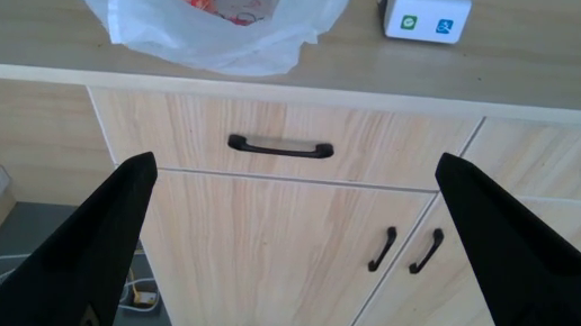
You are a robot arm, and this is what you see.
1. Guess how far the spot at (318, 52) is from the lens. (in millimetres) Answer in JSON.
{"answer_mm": 459}
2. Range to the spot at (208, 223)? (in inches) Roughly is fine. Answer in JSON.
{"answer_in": 23}
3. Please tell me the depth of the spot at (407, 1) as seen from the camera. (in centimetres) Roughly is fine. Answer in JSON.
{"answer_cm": 47}
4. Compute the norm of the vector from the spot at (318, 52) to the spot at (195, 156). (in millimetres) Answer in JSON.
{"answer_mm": 205}
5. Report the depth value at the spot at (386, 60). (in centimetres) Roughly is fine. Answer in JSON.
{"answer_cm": 46}
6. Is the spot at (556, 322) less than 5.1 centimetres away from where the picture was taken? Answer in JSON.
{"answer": false}
